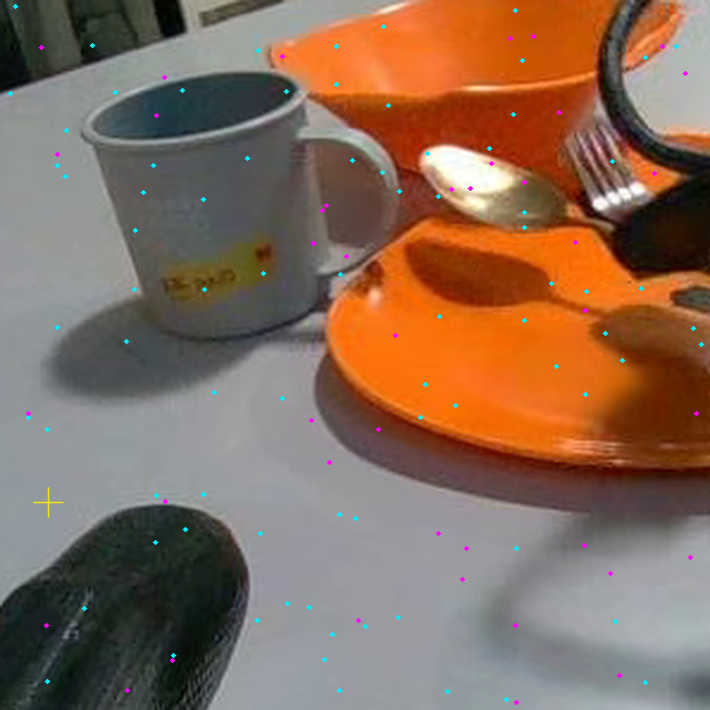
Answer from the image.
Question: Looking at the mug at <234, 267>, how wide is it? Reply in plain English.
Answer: Close to 96 mm.

